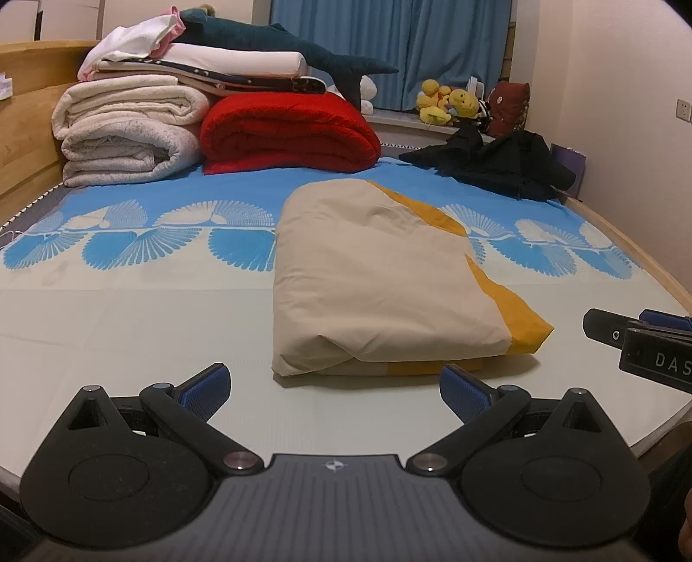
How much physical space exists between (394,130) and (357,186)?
1.068 metres

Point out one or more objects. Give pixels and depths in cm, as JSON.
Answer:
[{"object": "bed", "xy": [130, 329], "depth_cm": 36.2}, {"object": "folded garment", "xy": [381, 285], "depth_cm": 34.2}]

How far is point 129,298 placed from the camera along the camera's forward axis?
41.2cm

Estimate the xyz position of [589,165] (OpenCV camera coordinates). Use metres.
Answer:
(1.286, -0.633, 1.193)

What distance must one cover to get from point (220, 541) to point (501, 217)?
0.955 meters

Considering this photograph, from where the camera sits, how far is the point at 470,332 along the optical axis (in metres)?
0.316

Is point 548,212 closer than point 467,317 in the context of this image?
No

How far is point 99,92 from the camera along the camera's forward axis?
2.300 feet

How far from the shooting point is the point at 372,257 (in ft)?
1.254

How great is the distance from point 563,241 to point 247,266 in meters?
0.833

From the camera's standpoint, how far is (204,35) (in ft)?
2.634

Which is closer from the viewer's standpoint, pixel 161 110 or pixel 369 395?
pixel 369 395

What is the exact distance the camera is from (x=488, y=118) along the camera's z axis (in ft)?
4.834

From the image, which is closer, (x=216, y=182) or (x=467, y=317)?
(x=467, y=317)

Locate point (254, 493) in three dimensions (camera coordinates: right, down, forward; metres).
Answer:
(-0.016, 0.038, 0.049)

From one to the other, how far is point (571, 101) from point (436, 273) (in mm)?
1743

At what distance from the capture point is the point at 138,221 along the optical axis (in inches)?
24.58

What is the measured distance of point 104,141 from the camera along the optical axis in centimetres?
77.0
